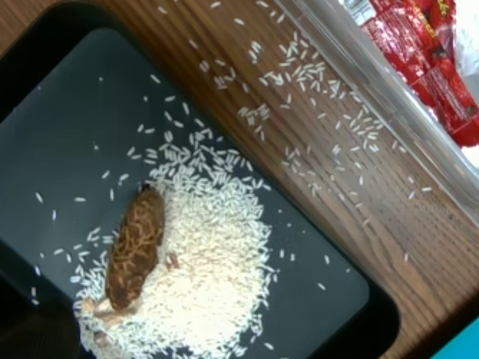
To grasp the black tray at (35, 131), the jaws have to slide left.
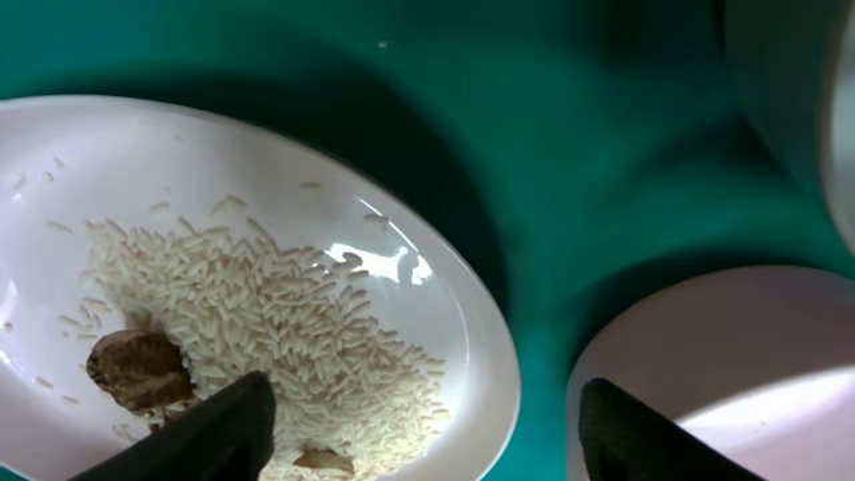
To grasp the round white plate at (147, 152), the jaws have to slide left.
